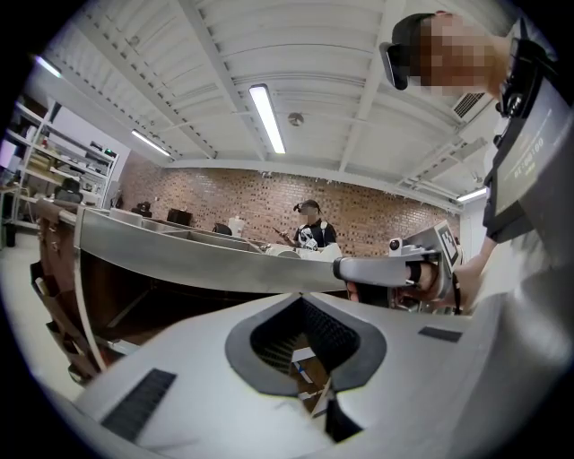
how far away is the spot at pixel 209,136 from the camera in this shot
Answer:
Maybe 2.2 m.
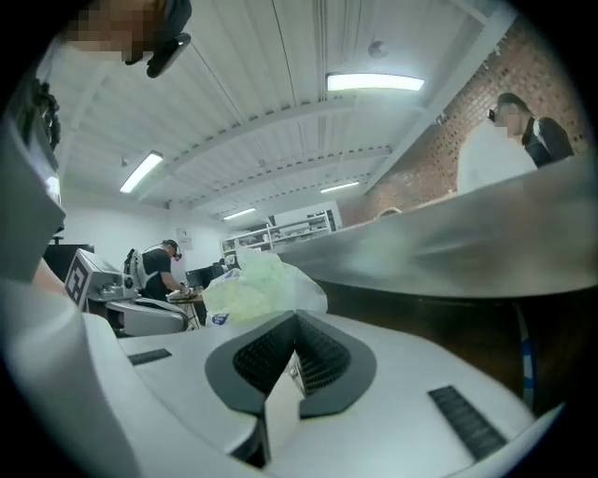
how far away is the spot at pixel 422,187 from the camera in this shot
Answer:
Maybe 1.9 m.
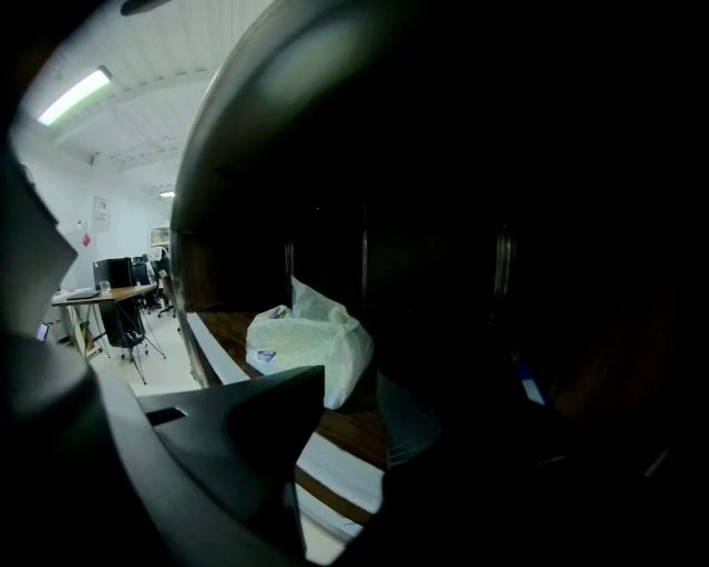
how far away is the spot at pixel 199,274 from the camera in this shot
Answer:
Maybe 0.4 m.
